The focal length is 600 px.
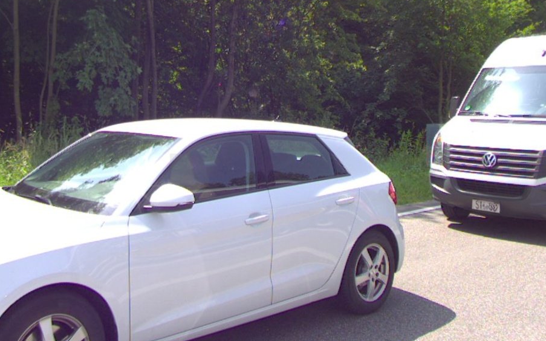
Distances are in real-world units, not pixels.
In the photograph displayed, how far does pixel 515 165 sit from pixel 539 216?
0.82 metres

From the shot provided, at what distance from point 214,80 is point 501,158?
35.9ft

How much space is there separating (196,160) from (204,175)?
11 centimetres

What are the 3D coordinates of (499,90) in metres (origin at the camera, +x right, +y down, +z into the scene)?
(3.47, -1.21, 9.78)

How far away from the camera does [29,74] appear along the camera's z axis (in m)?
21.4

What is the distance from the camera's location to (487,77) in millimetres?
8730

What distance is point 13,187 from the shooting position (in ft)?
12.8

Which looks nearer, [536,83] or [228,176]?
[228,176]

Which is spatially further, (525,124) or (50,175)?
(525,124)

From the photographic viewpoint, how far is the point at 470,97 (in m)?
8.97

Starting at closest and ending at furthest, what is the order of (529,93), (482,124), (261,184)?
1. (261,184)
2. (482,124)
3. (529,93)

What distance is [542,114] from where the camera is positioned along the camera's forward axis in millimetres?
7872

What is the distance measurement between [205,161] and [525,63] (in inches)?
245

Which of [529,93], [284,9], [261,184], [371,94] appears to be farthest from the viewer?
[371,94]

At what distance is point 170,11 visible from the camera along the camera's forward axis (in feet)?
60.4

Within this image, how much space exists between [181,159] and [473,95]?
6464 millimetres

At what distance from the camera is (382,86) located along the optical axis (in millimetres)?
32986

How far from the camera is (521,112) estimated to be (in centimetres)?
797

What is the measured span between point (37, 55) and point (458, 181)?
1082 centimetres

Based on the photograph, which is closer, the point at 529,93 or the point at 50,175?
the point at 50,175

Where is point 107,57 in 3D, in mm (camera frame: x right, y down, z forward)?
(-3556, -2336, 12448)

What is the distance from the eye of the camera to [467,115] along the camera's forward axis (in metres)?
8.52

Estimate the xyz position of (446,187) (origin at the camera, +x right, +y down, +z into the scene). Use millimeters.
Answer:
(2177, 186, 8109)
